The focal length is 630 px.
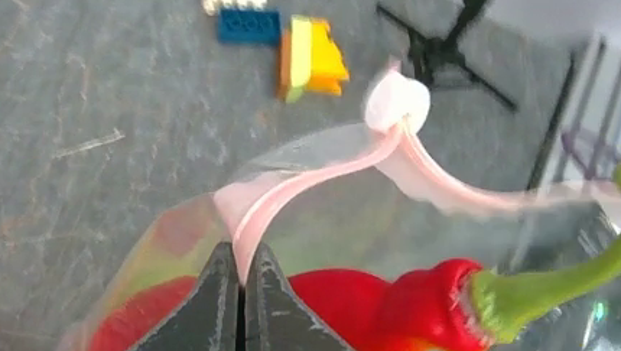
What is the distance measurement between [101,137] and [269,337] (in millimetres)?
521

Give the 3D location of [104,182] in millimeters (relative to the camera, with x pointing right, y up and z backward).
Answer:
(-187, -6, -551)

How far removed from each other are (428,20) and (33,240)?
47.7 cm

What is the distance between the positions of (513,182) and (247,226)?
556 mm

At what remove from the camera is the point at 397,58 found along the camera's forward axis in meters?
0.682

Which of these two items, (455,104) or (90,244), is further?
(455,104)

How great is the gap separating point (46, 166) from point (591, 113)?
569 mm

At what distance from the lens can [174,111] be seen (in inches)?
23.44

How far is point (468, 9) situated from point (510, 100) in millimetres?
173

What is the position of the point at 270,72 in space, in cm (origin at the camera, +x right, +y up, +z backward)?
(-4.2, 10.5, -63.9)

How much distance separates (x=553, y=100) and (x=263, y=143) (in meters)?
0.330

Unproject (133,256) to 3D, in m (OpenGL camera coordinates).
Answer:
(-0.150, -0.068, -0.517)

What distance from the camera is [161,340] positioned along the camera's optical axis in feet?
0.278

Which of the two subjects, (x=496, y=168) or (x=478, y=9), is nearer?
(x=478, y=9)

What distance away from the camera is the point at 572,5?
723 mm

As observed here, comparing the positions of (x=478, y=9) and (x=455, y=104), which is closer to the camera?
(x=478, y=9)

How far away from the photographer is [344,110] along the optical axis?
0.640 meters

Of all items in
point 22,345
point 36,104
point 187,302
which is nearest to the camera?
point 187,302

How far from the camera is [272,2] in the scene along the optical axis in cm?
67.6

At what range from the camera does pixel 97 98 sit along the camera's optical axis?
0.583 m

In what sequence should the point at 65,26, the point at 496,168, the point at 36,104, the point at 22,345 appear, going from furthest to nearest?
the point at 496,168 > the point at 65,26 > the point at 36,104 > the point at 22,345

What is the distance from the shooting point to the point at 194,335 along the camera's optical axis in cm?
8.6

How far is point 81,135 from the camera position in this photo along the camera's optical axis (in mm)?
565
